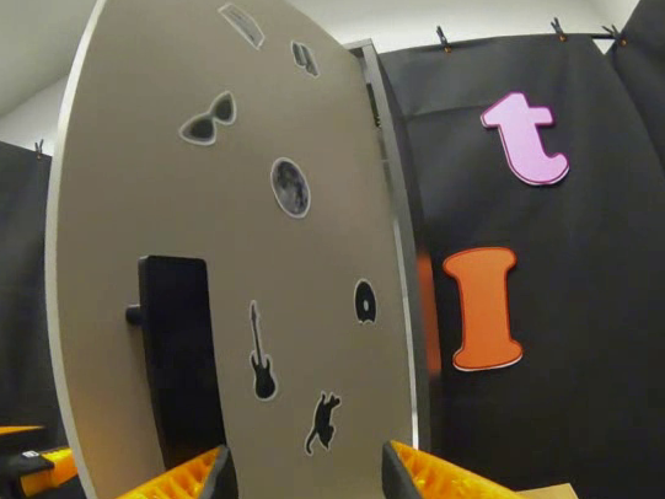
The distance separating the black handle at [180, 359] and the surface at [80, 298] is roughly 2 inches.
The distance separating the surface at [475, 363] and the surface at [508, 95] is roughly 28 inches.
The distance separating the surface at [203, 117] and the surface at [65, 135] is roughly 3 inches.
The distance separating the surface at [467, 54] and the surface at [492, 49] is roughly 3 inches.
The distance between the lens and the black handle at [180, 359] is 6 inches.
